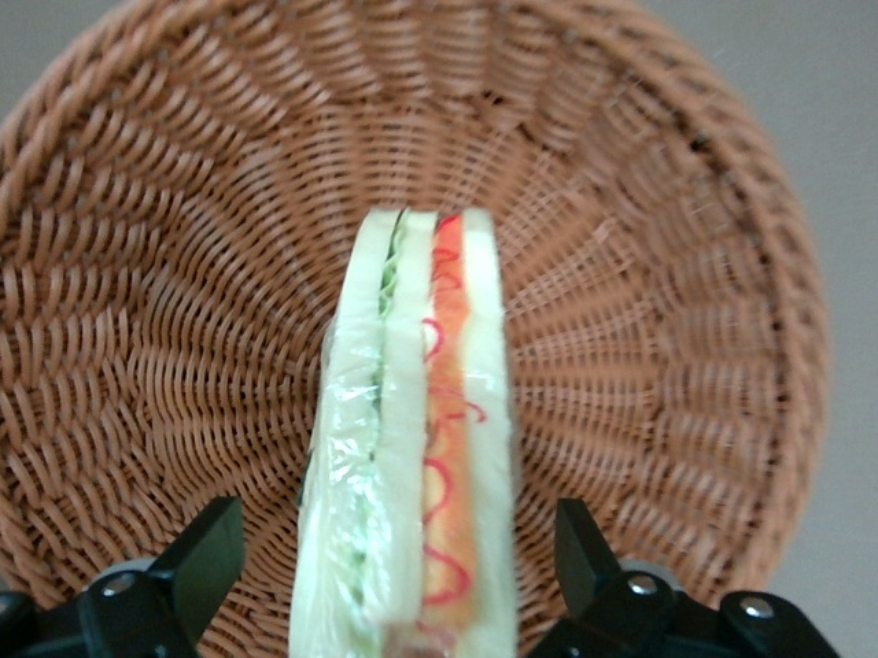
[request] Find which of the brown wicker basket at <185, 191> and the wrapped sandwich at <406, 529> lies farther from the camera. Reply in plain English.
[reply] The brown wicker basket is farther.
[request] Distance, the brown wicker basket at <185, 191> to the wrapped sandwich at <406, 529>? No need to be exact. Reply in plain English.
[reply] They're about 0.16 m apart.
